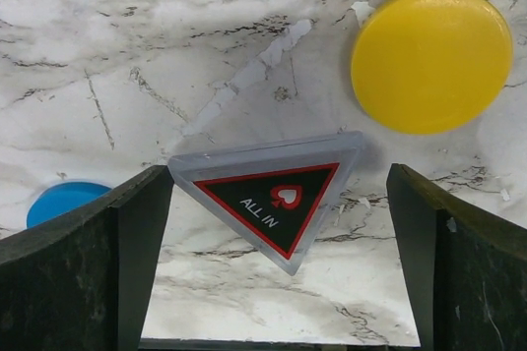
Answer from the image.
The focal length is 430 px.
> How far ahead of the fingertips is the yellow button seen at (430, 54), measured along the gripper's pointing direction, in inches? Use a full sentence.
Only counting the approach direction, the yellow button seen at (430, 54) is forward of the fingertip plane by 0.8 in.
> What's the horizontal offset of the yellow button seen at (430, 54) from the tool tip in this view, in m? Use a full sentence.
Seen from the wrist camera, the yellow button seen at (430, 54) is offset from the fingertips by 0.047 m to the right.
